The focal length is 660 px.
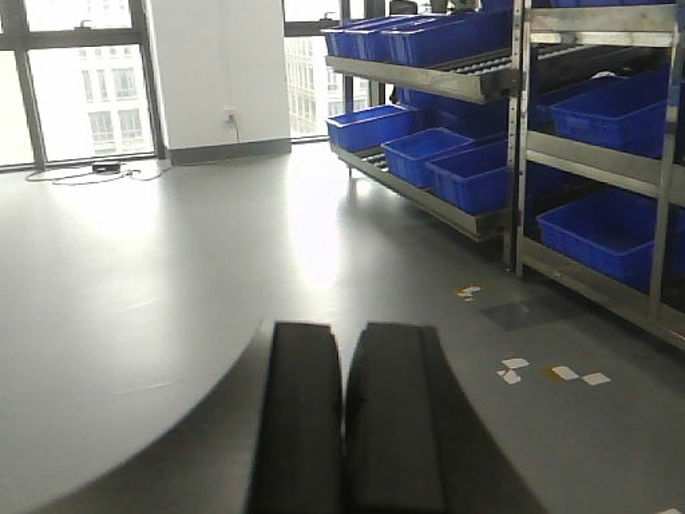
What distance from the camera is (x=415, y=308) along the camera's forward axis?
2.375 metres

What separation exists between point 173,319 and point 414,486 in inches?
95.61

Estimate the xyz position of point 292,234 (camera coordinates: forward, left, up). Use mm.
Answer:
(3228, 246, 109)

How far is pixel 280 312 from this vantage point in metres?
2.389

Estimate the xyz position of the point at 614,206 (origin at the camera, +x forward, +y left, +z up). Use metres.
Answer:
(2.225, -0.906, 0.169)

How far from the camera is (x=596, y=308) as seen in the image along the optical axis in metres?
2.234

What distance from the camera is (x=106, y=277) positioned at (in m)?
2.826

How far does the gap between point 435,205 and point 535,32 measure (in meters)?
0.980

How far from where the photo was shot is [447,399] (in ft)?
0.309

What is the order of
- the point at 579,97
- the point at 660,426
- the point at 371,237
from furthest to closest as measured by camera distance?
the point at 371,237 → the point at 579,97 → the point at 660,426

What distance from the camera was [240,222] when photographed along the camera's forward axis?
136.28 inches

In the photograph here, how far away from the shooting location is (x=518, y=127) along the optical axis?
215.0 cm

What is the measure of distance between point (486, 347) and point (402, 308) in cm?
39.2

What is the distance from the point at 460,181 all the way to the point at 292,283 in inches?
30.80

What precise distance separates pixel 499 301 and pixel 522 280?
0.204m

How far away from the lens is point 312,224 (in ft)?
11.064

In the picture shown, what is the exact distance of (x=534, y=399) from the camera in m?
1.786

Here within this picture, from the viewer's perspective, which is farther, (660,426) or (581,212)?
(581,212)

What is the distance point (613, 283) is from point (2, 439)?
1753 mm

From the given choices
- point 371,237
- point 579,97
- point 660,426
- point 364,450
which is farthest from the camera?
point 371,237

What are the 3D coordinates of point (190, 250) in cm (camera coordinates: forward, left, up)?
(308.9, 71.3, 2.9)

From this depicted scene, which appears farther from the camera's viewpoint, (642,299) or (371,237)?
(371,237)

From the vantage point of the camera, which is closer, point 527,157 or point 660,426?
point 660,426
